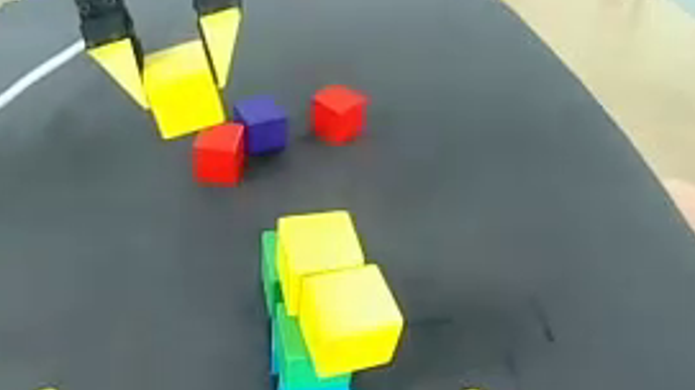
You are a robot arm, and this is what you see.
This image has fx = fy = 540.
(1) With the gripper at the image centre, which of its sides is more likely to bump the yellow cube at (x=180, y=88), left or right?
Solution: left
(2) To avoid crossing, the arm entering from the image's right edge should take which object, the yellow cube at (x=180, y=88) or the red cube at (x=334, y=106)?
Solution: the red cube
